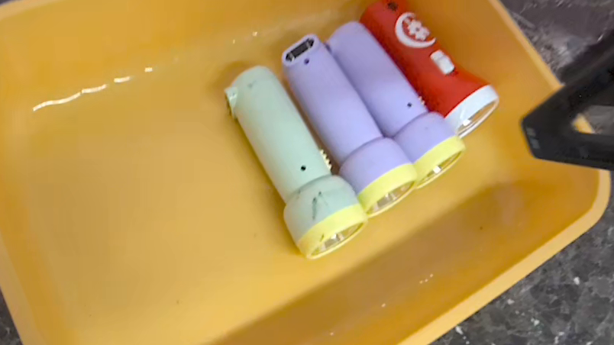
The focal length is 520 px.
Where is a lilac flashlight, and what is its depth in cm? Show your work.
Position in the image: (423, 133)
Endpoints: (347, 23), (444, 170)
Size in pixels = √((444 - 347)² + (170 - 23)²) = 176 px
Actual size ≈ 12.1 cm
Depth = focal length × actual size / size in pixels = 520 × 12.1 / 176 = 35.8 cm
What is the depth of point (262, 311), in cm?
31.4
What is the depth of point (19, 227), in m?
0.29
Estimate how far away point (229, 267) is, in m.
0.32
